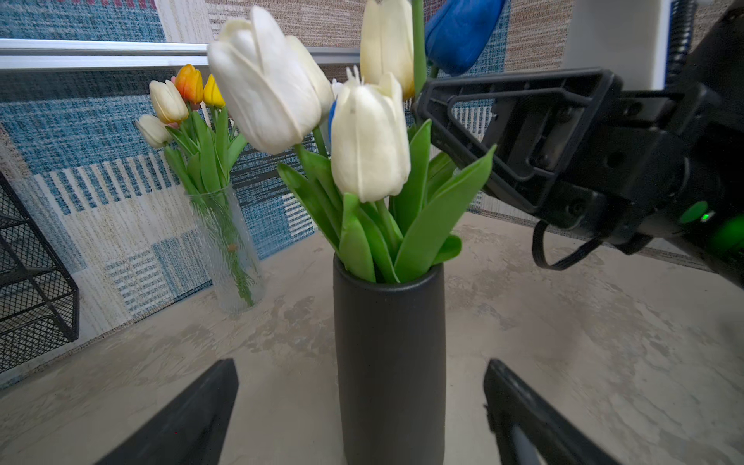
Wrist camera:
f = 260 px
### If you scanned the image starting at its right edge, which would you reach last, the white tulip @ x=267, y=89 or the black vase?
the white tulip

### If a ripple spread out evenly in all directions from the camera, which object would it pass first, the black vase or the white tulip @ x=267, y=89?
the white tulip

### A vertical partition drawn in the image halfway between the white tulip @ x=267, y=89 and the black vase splits the picture in two. Which part holds the black vase: right or left?
right

### Looking through the wrist camera, on which side of the gripper would you not find the yellow-headed tulip @ x=189, y=84: left or right?
right

